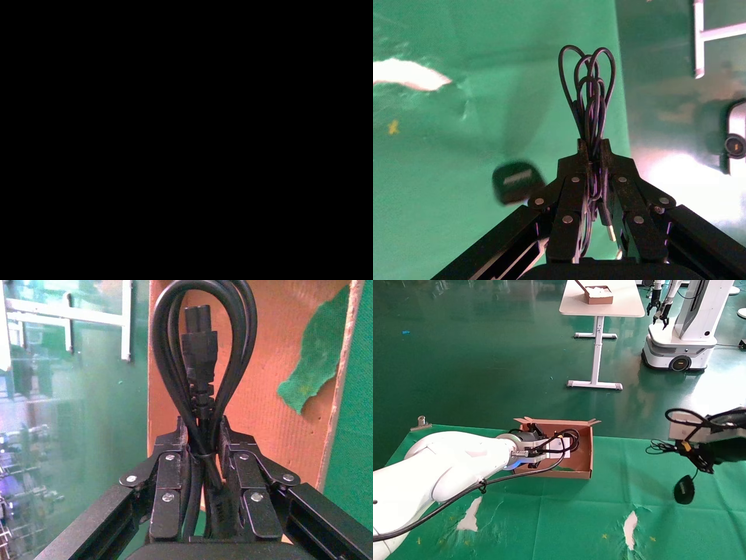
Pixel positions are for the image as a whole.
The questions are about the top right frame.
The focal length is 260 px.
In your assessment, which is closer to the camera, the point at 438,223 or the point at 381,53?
the point at 381,53

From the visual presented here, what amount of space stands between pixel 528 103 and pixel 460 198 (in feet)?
0.522

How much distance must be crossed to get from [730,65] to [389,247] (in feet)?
2.974

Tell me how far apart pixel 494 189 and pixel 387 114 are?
0.158 meters

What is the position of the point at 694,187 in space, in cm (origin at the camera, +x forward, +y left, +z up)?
(74.9, -41.4, -14.6)

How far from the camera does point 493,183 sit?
0.365 metres

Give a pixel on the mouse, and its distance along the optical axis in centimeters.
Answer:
(515, 181), 38.0 centimeters

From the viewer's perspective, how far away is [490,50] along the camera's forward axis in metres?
0.336

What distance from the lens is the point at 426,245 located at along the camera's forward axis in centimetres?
33.8

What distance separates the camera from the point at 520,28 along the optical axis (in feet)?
1.144

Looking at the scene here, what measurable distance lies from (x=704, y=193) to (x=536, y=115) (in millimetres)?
671

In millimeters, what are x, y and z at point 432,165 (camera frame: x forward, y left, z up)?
(327, 158, -32)

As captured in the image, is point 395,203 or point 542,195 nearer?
point 542,195

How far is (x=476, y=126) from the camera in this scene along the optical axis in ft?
1.125

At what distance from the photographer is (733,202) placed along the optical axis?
875 mm

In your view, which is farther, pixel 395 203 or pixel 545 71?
pixel 545 71

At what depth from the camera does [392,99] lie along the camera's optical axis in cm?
29.8

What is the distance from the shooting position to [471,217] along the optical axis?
359mm
